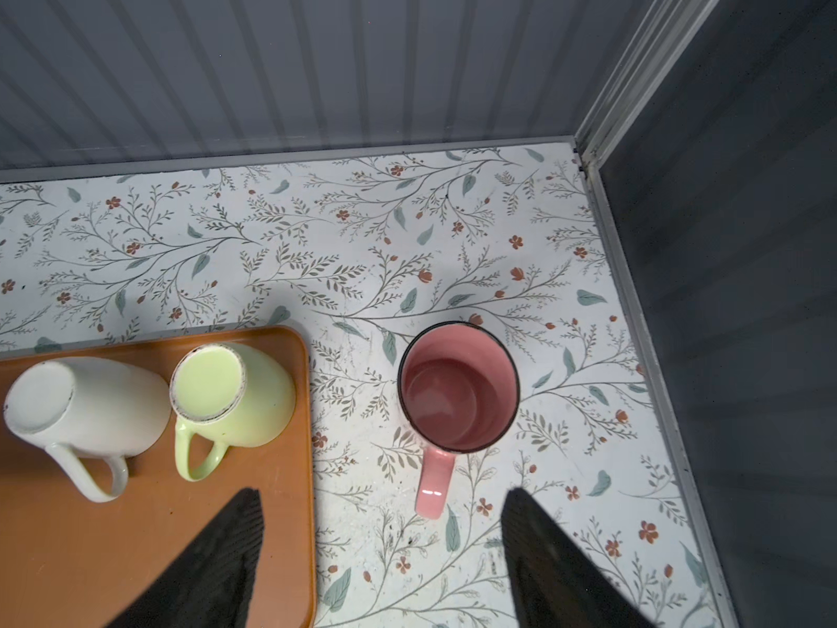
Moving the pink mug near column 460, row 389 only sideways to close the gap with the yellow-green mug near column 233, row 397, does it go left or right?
left
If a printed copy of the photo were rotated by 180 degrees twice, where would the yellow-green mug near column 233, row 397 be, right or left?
left
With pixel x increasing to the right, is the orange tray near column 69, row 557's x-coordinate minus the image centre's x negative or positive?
negative
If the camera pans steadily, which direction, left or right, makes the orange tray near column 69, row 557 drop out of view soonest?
right
